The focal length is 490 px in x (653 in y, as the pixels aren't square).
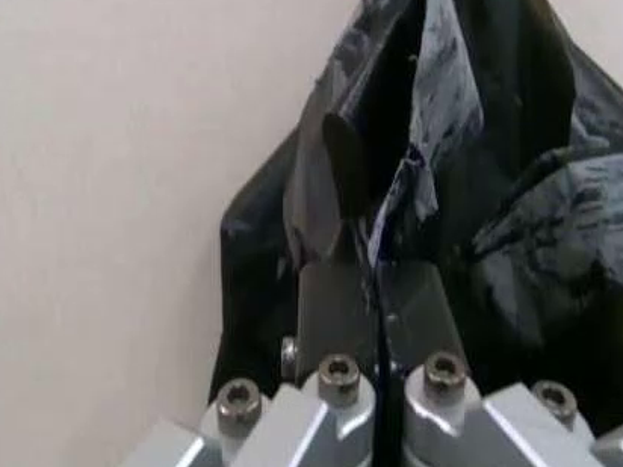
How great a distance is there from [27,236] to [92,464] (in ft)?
0.374

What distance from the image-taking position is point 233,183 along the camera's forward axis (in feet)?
1.001

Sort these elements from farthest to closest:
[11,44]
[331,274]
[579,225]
[11,44]
[579,225]
[331,274]

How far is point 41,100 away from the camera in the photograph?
268 millimetres

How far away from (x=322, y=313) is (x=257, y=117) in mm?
206

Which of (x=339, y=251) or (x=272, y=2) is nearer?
(x=339, y=251)

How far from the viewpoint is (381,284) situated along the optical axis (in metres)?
0.120

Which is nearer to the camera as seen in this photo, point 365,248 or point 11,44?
point 365,248

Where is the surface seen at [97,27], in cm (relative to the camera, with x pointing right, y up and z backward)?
(-11.7, 8.4, -27.0)

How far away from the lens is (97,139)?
27.9cm

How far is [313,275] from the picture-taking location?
4.89 inches

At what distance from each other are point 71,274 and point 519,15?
0.282 m

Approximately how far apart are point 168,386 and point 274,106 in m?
0.149

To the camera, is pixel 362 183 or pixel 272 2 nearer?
pixel 362 183

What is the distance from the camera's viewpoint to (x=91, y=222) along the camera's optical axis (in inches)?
11.21

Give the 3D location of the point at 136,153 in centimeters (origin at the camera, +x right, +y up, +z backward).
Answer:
(-10.1, 3.5, -28.6)

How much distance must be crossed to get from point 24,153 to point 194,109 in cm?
9.3

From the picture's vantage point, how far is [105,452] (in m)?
0.307

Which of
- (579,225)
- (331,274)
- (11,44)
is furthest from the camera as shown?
(11,44)

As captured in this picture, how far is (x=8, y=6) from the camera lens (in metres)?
0.257

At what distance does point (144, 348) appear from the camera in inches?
12.00

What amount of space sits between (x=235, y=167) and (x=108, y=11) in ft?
0.310

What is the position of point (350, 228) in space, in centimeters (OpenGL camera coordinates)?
(1.1, 0.1, -13.5)
